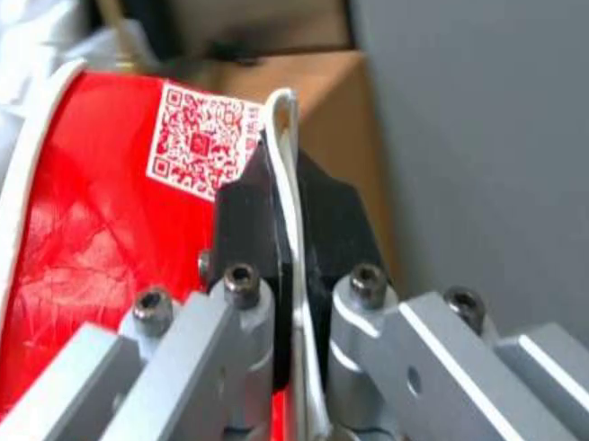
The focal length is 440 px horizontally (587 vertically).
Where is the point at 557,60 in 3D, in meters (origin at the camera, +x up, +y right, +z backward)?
(0.113, 0.243, -0.427)

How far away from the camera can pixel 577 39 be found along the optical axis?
1.342ft

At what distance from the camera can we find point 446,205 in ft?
1.881

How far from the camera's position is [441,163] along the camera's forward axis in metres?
0.553

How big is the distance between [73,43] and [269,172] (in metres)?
0.675

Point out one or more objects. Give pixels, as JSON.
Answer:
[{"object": "QR code", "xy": [203, 140]}]

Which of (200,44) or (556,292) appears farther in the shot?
(200,44)

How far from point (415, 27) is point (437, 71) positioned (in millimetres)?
44

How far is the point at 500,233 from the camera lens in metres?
0.543

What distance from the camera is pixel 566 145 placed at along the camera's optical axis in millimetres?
454

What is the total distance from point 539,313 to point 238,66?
0.455m

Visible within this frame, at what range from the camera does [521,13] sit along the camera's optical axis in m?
0.428

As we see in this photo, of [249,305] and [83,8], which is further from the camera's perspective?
[83,8]

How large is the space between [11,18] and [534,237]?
2.488ft

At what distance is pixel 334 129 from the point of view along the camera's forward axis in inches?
19.82

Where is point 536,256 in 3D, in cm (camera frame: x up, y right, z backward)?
(-2.9, 27.1, -52.7)

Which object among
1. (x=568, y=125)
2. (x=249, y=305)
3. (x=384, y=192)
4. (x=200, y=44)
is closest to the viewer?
(x=249, y=305)

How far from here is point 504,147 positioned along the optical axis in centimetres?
49.4
